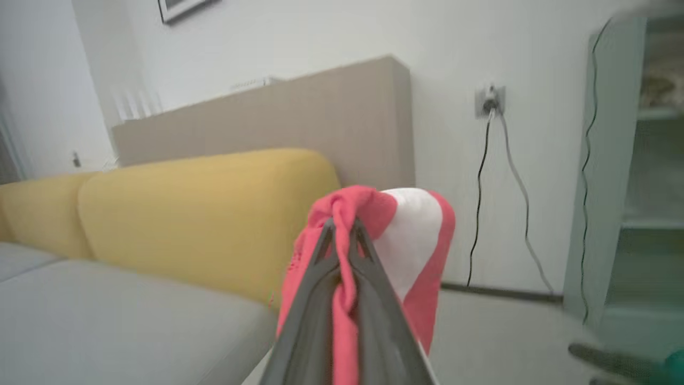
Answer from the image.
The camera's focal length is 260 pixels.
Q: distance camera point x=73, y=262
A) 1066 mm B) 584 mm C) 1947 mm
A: A) 1066 mm
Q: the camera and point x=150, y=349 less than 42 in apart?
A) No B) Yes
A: B) Yes
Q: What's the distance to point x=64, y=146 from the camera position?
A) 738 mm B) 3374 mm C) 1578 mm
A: C) 1578 mm
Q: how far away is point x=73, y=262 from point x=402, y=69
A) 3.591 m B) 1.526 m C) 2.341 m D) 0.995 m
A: B) 1.526 m
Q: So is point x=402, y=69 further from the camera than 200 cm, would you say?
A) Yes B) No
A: B) No
